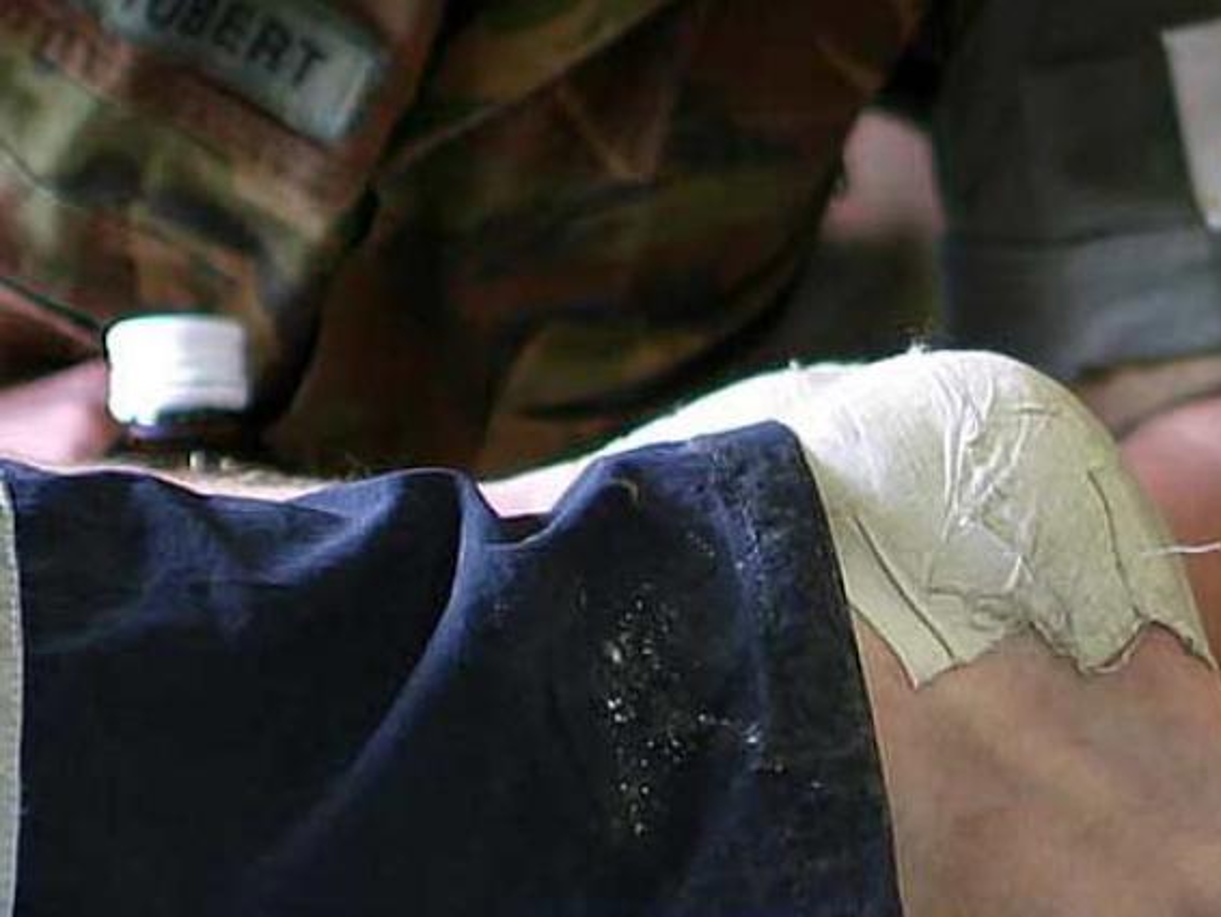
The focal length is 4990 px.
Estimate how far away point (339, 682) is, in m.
1.212
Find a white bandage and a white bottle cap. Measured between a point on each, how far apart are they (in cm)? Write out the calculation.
White bandage: at (969, 508), depth ~ 127.7 cm
White bottle cap: at (175, 365), depth ~ 148.2 cm
Gap across the image ~ 23.7 cm
Depth gap = 148.2 - 127.7 = 20.5 cm
Total distance = sqrt(gap across the image**2 + depth gap**2) = sqrt(23.7**2 + 20.5**2) = 31.3 cm
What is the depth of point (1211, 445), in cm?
168.8
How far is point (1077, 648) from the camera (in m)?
1.275
